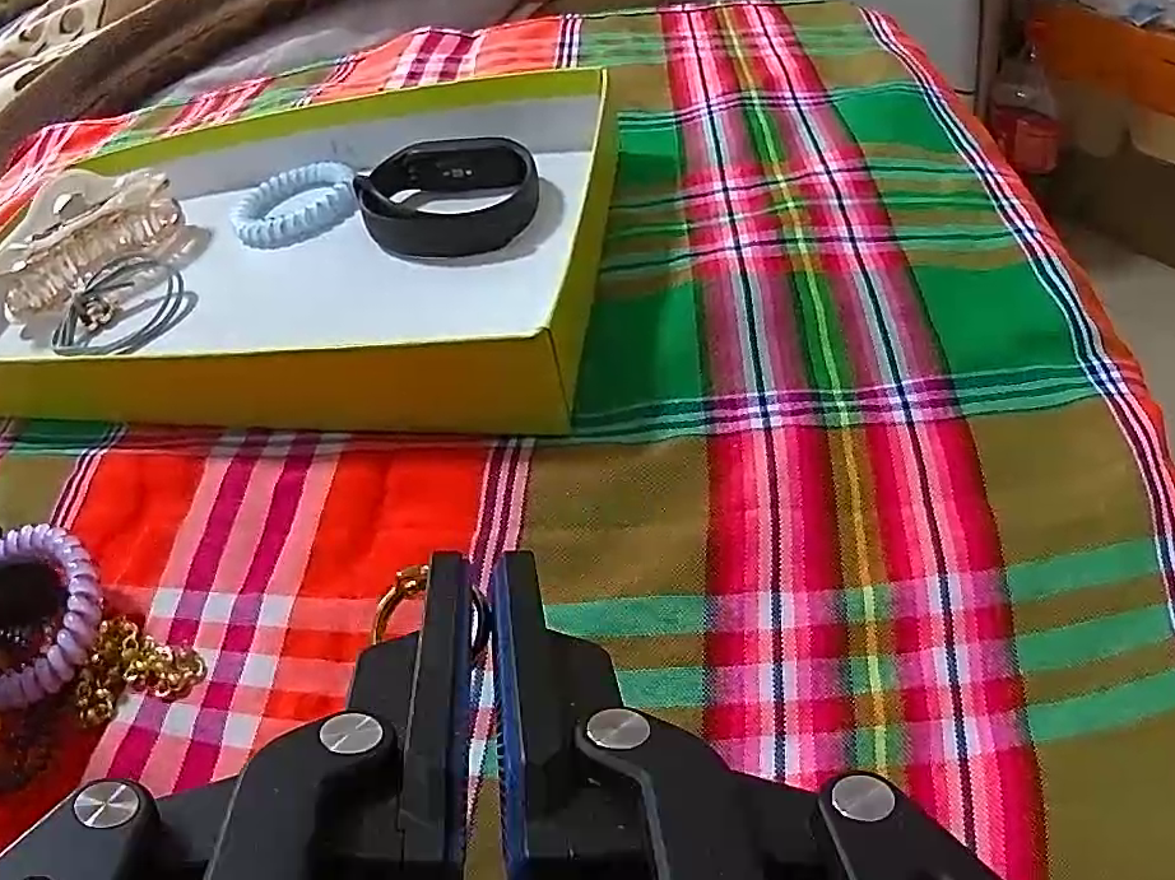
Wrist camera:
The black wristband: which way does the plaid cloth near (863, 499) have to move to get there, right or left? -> Left
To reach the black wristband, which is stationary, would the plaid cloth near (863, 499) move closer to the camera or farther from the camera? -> Farther
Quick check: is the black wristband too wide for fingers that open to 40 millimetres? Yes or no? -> Yes
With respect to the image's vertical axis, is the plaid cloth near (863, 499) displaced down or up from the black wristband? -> Down
